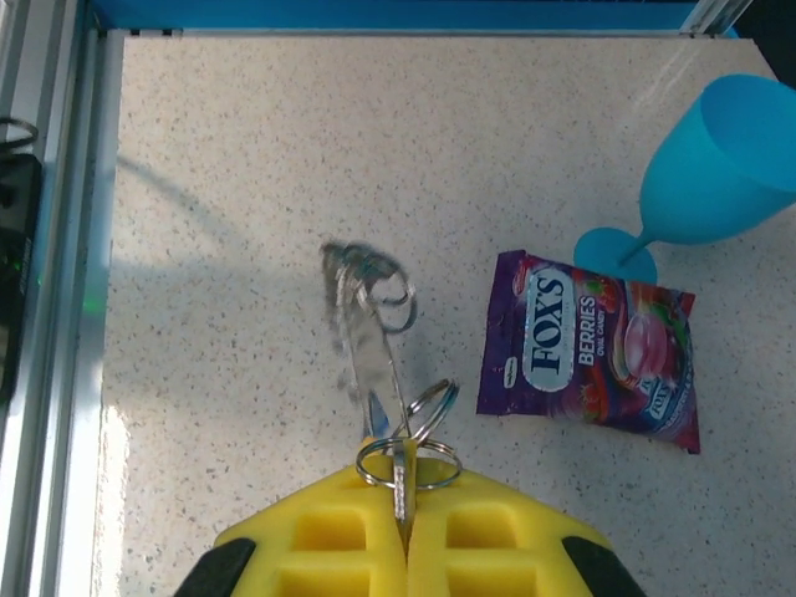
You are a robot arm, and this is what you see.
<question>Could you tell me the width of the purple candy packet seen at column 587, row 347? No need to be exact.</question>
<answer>15cm</answer>
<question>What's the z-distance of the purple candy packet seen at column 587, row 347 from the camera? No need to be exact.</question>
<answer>35cm, roughly.</answer>
